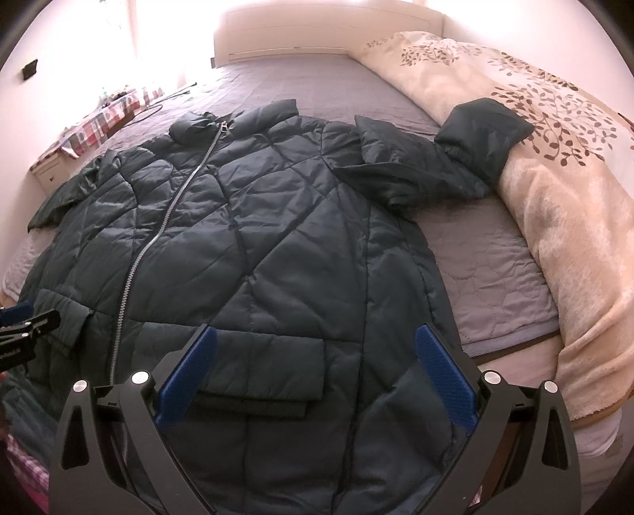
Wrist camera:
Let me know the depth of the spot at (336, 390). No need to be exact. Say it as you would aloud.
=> One hundred thirty-two millimetres.
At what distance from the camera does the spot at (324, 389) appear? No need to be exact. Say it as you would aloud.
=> One hundred thirty-two millimetres.
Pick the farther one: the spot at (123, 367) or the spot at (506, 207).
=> The spot at (506, 207).
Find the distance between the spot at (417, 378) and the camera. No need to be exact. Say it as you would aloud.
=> One hundred thirty-four millimetres.
